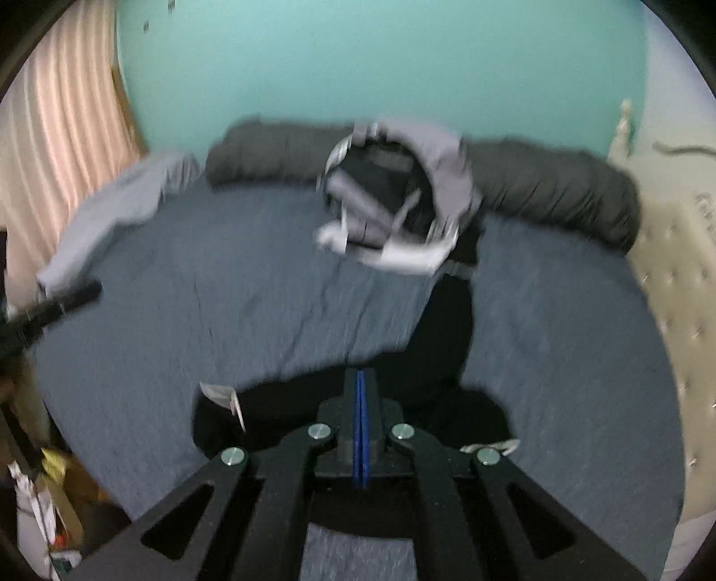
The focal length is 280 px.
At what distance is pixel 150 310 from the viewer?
597mm

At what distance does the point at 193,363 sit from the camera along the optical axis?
1.650 ft

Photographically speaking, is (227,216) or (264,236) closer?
(264,236)

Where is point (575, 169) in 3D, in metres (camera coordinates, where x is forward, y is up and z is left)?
(0.615, 0.464, -0.720)

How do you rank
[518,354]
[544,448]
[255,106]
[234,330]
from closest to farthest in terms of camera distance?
[544,448]
[518,354]
[234,330]
[255,106]

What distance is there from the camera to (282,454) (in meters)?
0.070

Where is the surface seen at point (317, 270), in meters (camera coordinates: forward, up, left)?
(0.665, 0.095, 0.102)

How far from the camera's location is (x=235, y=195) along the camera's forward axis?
959 millimetres

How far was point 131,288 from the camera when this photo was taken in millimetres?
652

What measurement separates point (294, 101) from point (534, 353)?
1.283 meters

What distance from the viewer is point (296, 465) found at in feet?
0.216

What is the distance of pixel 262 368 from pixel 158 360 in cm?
27.6

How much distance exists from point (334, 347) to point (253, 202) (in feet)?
2.275

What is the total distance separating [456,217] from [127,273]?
41.77 inches

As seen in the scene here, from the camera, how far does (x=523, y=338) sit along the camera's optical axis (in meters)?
0.505

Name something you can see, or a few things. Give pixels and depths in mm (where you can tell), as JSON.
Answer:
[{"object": "dark rolled bolster", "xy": [560, 197], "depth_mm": 647}, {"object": "white label", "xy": [219, 396]}, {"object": "pink curtain", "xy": [67, 112]}, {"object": "light grey garment", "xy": [121, 201]}]

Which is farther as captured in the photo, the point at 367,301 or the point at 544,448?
the point at 367,301

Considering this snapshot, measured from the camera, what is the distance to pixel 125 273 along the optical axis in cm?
70.2
